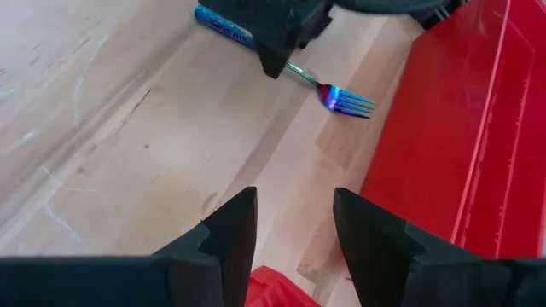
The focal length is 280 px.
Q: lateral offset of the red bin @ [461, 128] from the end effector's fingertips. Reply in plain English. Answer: Estimate: 12.7 centimetres to the right.
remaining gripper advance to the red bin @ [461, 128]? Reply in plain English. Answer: Close to 9.8 centimetres.
